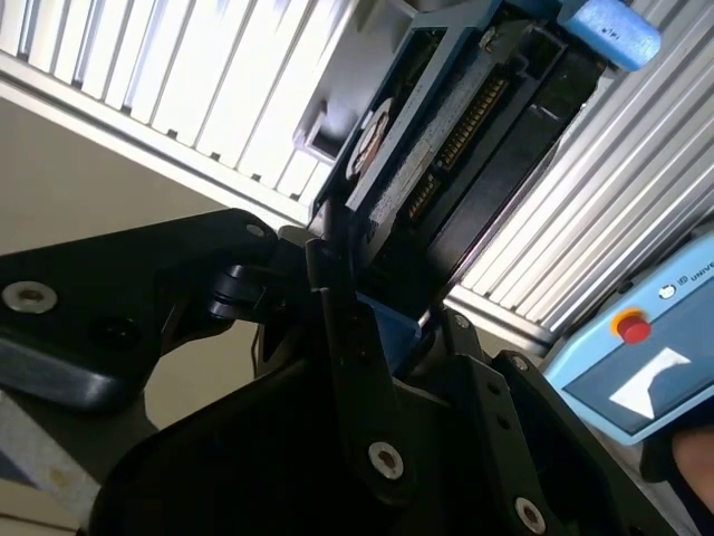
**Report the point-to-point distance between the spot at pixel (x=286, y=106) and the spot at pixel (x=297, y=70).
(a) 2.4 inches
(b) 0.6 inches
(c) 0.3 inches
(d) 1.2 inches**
d

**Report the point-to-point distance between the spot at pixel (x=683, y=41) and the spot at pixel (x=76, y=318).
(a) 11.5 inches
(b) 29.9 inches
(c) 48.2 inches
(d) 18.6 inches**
d

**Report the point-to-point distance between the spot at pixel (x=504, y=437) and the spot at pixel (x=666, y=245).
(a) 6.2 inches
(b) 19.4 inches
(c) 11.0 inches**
b

